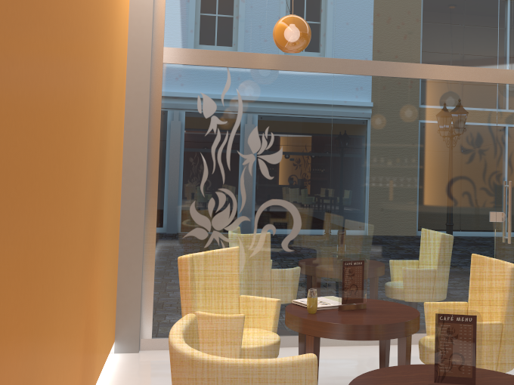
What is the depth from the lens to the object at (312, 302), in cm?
420.9
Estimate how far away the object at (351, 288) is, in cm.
436.6
